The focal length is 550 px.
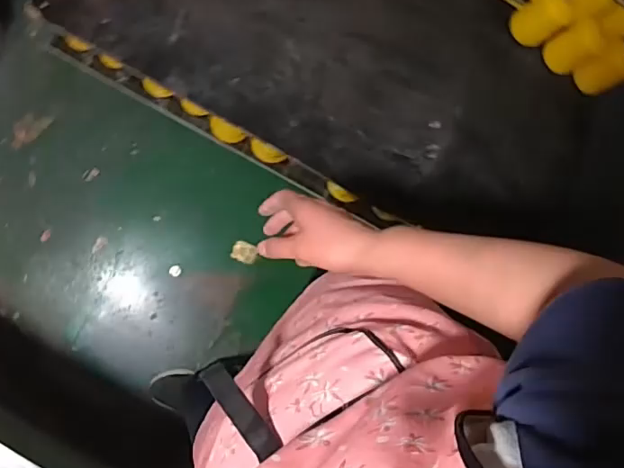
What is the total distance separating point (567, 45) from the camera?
1.103 meters

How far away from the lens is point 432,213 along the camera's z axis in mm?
1131

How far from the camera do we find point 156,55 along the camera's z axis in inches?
38.11

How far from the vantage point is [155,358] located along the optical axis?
125.0 centimetres

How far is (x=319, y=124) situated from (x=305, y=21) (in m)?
0.217

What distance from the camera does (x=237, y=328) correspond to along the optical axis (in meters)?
1.306

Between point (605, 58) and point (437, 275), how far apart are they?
95.5 centimetres

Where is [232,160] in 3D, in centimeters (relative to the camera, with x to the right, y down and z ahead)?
(-19.0, -17.4, 130.0)

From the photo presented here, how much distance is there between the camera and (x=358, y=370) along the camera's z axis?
1.446ft

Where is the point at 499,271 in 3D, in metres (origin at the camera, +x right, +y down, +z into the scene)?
(0.136, 0.029, 0.386)

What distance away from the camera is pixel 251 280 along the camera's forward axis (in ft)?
4.345

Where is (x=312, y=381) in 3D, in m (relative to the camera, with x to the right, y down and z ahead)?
(0.001, 0.124, 0.452)

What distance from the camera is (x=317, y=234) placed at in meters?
0.490

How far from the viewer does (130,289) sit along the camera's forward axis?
1.268 meters
